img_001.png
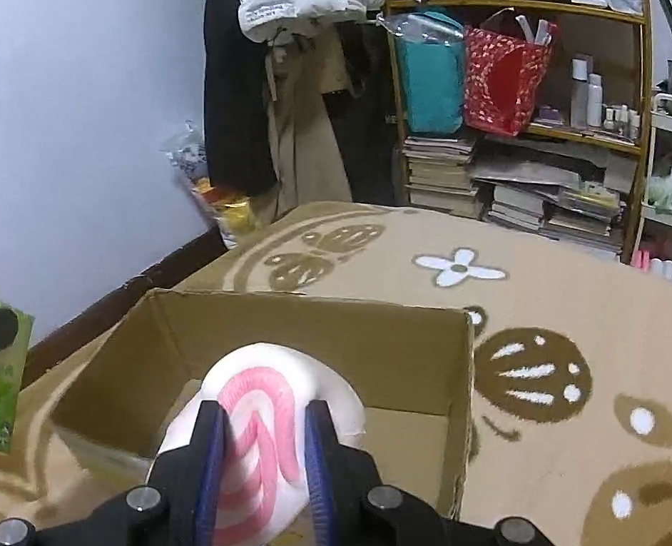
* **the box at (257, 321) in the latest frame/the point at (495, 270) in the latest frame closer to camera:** the box at (257, 321) in the latest frame
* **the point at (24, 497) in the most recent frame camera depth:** 28.9 cm
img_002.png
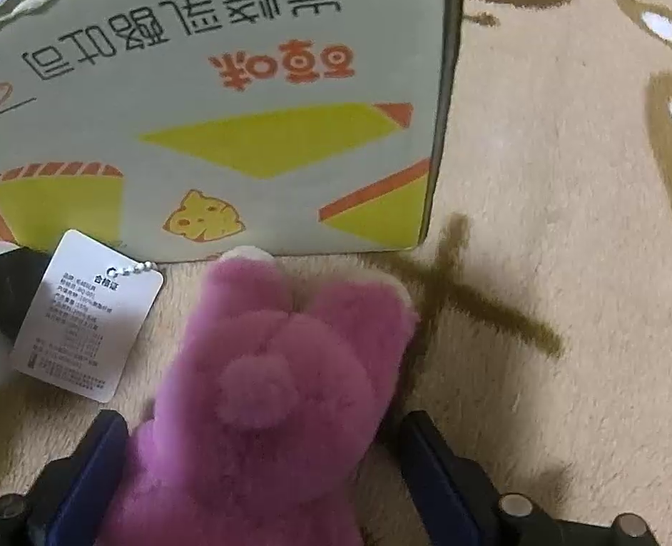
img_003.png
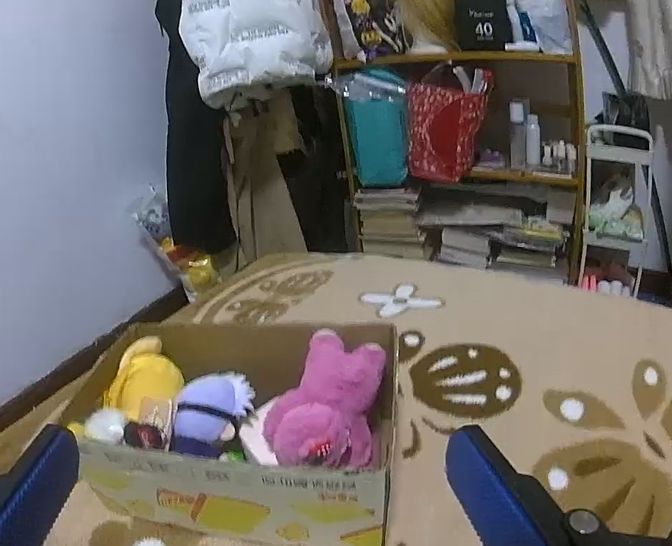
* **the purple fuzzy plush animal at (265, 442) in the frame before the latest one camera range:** 8.1 cm
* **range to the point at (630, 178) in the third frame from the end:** 97.0 cm
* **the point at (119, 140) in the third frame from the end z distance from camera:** 110.5 cm
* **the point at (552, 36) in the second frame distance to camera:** 18.0 cm
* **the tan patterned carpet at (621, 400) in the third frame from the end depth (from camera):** 32.2 cm
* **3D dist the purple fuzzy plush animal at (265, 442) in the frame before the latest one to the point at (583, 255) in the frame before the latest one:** 12.1 cm
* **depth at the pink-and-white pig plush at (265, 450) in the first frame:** 12.0 cm
